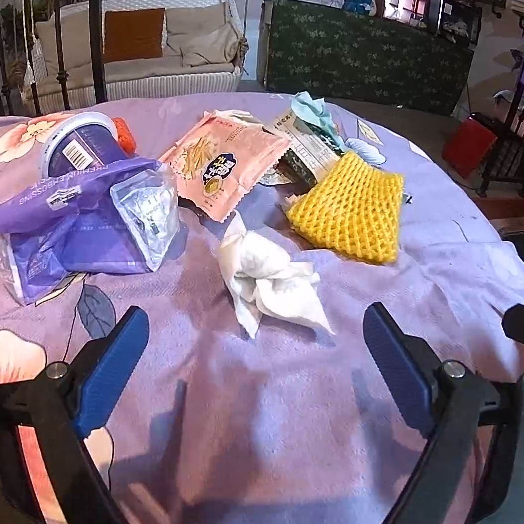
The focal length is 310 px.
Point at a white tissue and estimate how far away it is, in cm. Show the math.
Position in the image: (270, 278)
Edges: (228, 288), (313, 266)
Size in the image = √((313 - 228)² + (288 - 266)²) = 88 px
Physical size ≈ 5.4 cm
Depth = focal length · physical size / size in the image = 310 · 5.4 / 88 = 19.0 cm
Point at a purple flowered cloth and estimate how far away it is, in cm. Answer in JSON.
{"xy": [256, 412], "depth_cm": 13.0}
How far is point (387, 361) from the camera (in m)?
0.087
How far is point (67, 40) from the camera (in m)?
1.269
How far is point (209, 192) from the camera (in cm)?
24.9
